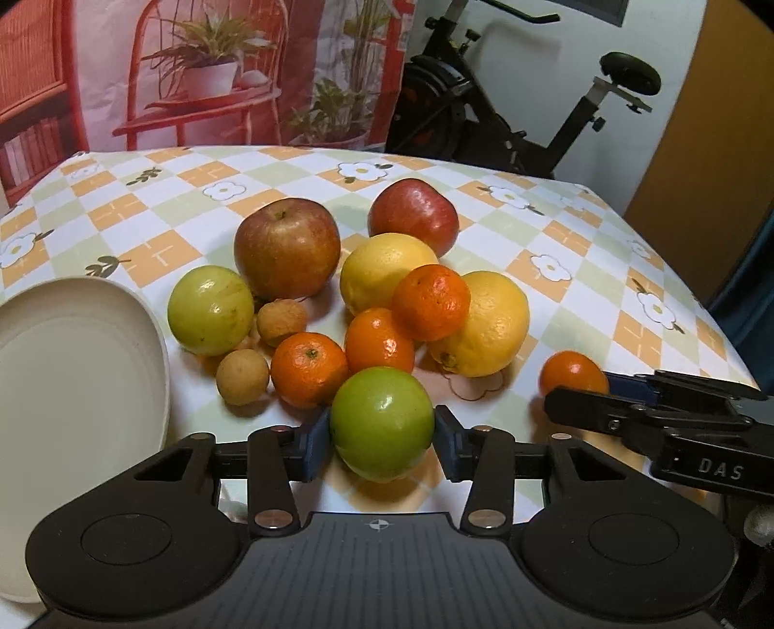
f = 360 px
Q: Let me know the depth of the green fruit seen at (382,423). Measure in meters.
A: 0.129 meters
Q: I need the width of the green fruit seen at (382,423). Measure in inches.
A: 1.7 inches
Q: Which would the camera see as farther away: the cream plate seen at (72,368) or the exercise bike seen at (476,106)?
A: the exercise bike
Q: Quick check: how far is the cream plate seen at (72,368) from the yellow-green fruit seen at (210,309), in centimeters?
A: 10.3 centimeters
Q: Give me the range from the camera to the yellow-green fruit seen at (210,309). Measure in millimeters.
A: 165 millimeters
